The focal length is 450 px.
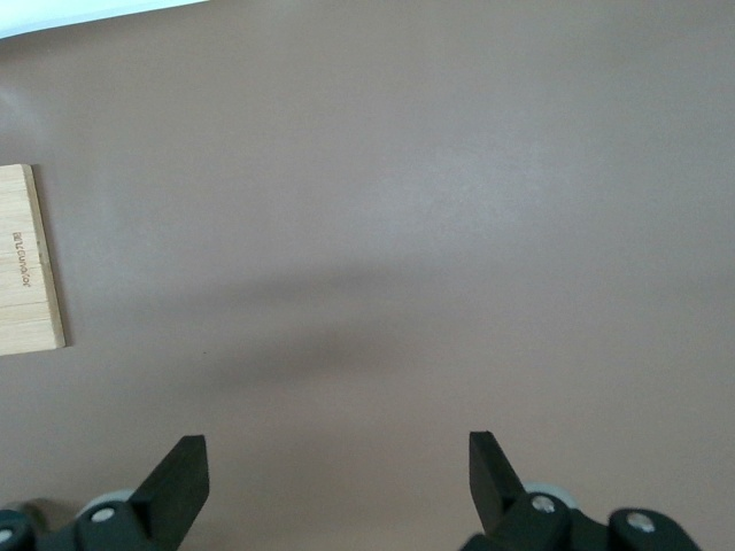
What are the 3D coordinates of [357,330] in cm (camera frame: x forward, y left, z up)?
(56.2, 1.6, -6.7)

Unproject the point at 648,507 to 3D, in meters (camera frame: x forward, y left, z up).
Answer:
(0.567, -0.358, -0.298)

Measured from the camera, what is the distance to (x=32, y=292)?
0.559m

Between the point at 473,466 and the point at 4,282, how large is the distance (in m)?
0.652

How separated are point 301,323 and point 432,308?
0.166 meters

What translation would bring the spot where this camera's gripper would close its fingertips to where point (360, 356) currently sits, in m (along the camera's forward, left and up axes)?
(0.402, 0.002, -0.041)

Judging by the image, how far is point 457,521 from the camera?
583 mm

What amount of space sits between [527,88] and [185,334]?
520mm

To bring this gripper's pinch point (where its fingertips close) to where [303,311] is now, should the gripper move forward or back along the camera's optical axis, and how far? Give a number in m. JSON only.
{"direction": "forward", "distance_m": 0.399}

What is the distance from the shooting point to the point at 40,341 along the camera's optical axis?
56.8 centimetres

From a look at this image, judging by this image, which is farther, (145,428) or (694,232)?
(145,428)

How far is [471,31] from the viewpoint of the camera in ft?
1.683

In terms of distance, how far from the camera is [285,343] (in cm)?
56.9

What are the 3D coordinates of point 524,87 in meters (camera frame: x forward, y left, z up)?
(0.517, -0.180, 0.222)

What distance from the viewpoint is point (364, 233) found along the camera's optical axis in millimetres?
547

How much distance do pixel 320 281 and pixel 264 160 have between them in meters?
0.164

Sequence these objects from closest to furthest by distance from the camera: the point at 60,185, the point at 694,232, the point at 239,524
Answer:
the point at 694,232, the point at 60,185, the point at 239,524

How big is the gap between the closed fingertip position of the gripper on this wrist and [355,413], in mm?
427

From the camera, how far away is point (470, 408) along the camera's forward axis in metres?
0.566

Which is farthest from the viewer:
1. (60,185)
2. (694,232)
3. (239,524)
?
(239,524)

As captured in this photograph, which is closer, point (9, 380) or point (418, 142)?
point (418, 142)

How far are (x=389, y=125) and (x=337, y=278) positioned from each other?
195 mm

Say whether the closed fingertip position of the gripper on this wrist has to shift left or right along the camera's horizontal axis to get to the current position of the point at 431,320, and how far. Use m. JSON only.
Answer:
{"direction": "right", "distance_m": 0.087}

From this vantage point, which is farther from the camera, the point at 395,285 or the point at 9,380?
the point at 9,380

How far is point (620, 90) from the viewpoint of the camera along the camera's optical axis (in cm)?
51.1

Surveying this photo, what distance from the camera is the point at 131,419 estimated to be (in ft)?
1.941

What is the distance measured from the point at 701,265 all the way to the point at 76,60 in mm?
801
